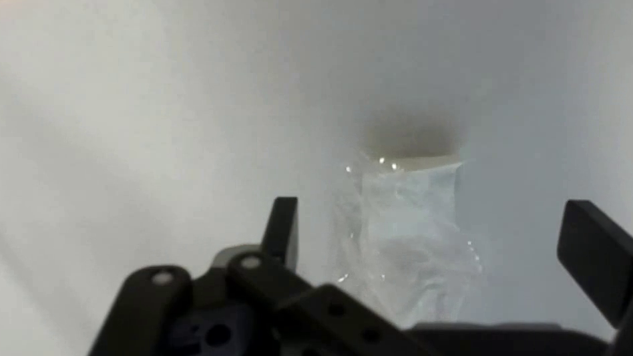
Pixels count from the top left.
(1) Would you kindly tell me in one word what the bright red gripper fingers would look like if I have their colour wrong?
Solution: Black.
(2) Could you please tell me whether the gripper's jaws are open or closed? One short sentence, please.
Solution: The gripper's jaws are open.
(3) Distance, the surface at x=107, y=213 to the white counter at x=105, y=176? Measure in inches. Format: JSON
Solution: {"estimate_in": 0.8}
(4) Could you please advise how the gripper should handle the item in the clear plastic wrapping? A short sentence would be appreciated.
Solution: Please grip it gently around the firmer part in the middle, rather than by the loose plastic edges.
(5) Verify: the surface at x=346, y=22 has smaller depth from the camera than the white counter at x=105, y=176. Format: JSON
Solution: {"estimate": true}
